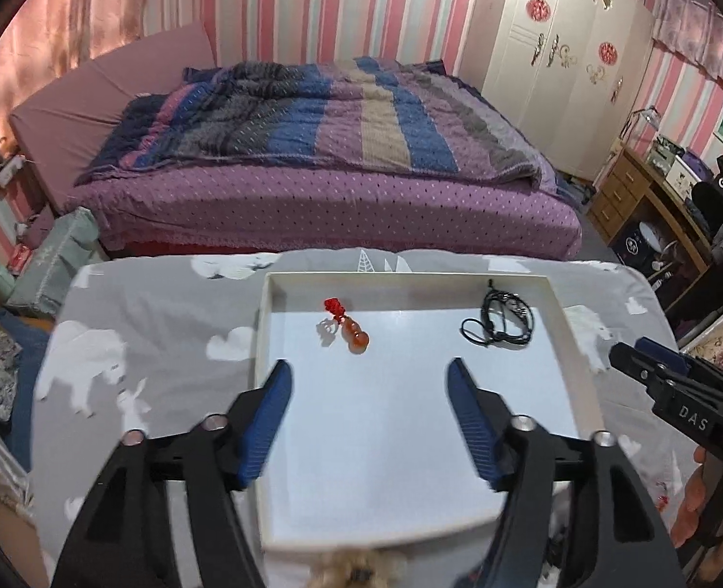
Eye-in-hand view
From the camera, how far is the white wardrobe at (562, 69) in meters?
Around 1.418 m.

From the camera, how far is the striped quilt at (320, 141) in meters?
Around 0.929 m.

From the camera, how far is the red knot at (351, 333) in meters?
Around 0.284 m.

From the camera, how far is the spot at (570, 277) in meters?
Around 0.378 m.

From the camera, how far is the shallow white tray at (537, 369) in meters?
Around 0.286 m.

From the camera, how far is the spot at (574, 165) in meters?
Around 2.136 m.

